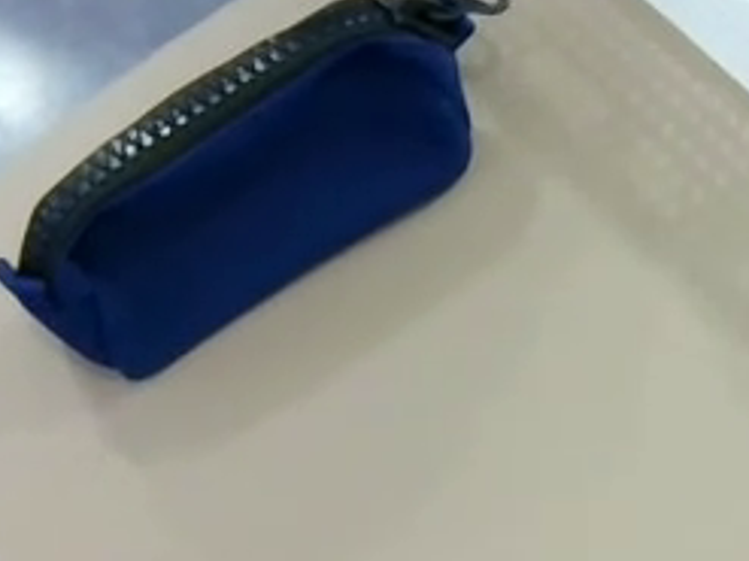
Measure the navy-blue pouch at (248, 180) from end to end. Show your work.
True size ≈ 21.2 cm
Edge pixels: (34, 314), (456, 51)
Apparent size = √((456 - 34)² + (314 - 51)²) = 497 px
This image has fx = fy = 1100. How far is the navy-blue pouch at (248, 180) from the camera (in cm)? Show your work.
Distance from the camera = focal length · true size / apparent size = 1100 · 21.2 / 497 = 46.9 cm
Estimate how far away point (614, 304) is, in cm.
49.3
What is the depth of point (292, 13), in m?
0.544
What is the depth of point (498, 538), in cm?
45.9
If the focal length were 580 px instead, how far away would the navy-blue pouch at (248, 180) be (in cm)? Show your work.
Distance from the camera = focal length · true size / apparent size = 580 · 21.2 / 497 = 24.7 cm
